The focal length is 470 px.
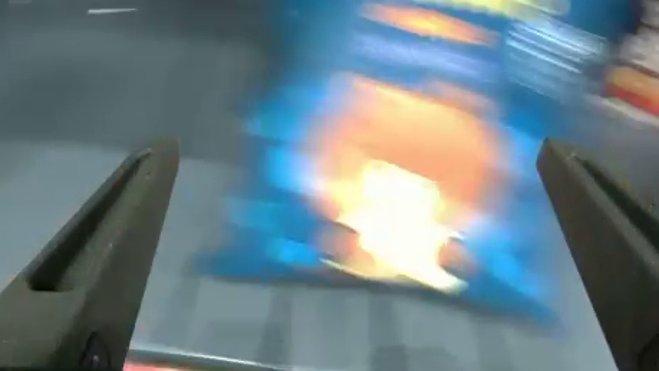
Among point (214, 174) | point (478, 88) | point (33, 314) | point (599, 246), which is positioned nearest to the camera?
point (33, 314)

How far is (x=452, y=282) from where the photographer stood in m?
0.251

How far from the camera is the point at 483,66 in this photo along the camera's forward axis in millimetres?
235

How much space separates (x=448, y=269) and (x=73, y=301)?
20.5 cm

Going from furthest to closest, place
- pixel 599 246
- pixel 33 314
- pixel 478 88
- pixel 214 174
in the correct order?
pixel 214 174
pixel 478 88
pixel 599 246
pixel 33 314

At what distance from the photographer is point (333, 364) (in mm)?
256

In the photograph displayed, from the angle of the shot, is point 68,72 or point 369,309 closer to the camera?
point 369,309

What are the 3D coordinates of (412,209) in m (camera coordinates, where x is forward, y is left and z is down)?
(0.239, -0.042, 0.012)

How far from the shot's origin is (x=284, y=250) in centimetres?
24.5

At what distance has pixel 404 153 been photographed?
23.3 centimetres

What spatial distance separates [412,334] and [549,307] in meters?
0.090

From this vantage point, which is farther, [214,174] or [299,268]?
[214,174]

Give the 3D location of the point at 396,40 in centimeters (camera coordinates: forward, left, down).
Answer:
(23.0, -3.4, -7.2)

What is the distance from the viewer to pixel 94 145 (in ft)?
1.161

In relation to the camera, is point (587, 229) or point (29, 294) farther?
point (587, 229)

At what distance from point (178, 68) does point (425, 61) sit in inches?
10.57

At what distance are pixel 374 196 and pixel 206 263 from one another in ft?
0.397

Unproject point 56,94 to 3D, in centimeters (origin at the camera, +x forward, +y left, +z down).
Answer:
(38.7, 22.8, -7.7)

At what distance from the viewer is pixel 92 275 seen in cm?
7.8

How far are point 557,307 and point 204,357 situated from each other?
0.692 ft

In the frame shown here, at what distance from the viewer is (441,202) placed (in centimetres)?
23.9

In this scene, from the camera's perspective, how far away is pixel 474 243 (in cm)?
24.7

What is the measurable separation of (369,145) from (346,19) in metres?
0.064
